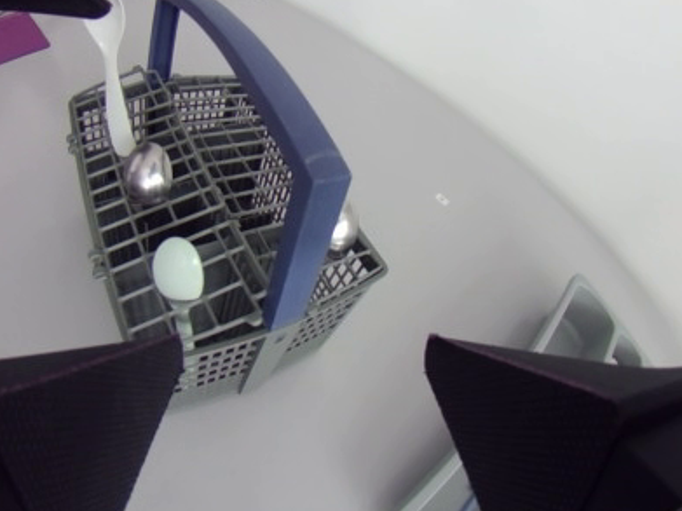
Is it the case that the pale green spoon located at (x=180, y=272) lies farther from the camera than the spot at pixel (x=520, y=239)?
Nope
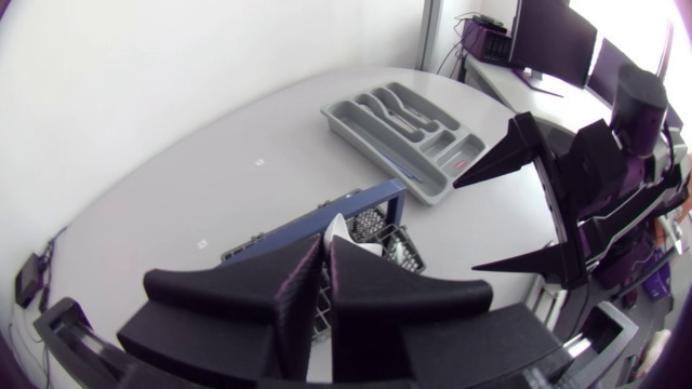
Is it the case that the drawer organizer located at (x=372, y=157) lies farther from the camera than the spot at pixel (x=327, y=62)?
Nope
